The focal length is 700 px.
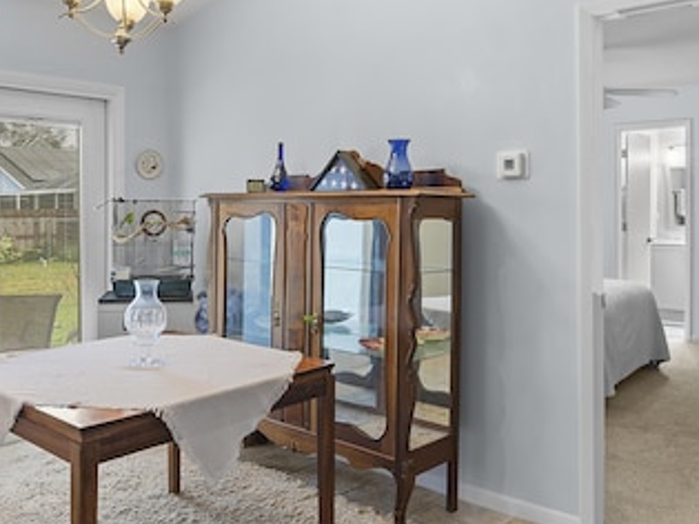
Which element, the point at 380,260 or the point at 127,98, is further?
the point at 127,98

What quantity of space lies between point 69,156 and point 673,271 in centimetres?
594

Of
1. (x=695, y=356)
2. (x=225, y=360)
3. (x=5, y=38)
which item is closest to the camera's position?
(x=225, y=360)

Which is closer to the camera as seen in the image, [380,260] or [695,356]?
[380,260]

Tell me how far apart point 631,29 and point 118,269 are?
340 centimetres

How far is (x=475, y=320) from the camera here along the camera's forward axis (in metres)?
2.99

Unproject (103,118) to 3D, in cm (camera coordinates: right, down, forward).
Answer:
(-145, -85, 403)

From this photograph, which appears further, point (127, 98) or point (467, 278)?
point (127, 98)

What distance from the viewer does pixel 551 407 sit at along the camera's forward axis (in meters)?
2.79

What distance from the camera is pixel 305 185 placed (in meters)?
3.44

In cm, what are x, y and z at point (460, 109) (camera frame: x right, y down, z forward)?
(47, -65, 295)

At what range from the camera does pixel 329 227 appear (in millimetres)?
2937

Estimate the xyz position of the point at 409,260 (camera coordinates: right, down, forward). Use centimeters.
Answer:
(23, -1, 267)

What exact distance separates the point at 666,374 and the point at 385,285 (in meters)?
3.36

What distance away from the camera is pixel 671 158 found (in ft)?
23.7

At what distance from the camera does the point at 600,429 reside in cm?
275

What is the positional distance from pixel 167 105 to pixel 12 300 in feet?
4.82

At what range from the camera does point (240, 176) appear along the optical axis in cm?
394

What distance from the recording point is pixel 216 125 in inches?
159

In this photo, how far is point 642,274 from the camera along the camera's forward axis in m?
7.39

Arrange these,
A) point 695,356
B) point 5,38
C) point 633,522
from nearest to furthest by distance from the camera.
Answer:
point 633,522
point 5,38
point 695,356

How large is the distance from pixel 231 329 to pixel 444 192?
133cm

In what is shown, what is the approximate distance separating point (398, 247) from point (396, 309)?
9.3 inches
